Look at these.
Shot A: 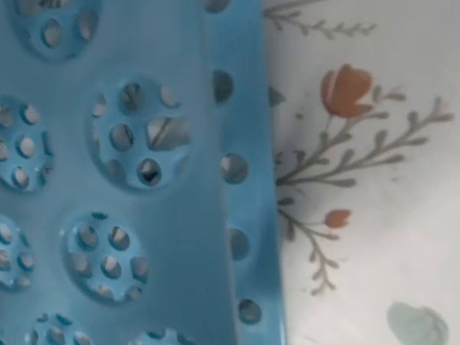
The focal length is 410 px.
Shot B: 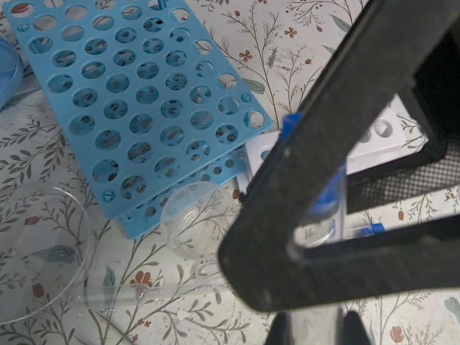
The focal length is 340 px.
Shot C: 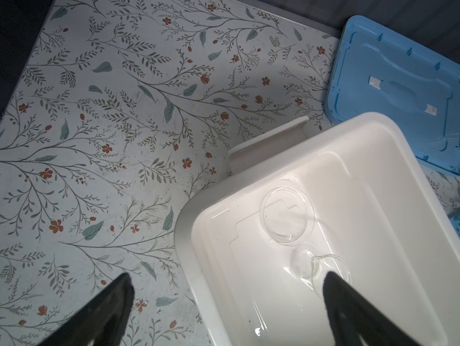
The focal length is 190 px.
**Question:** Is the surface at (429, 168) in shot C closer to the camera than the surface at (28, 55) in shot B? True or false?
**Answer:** false

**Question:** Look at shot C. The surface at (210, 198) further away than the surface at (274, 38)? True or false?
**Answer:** false

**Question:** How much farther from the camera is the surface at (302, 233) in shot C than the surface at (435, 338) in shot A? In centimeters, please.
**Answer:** 22.0 centimetres

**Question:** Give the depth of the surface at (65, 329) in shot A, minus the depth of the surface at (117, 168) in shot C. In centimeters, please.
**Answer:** -23.2 centimetres

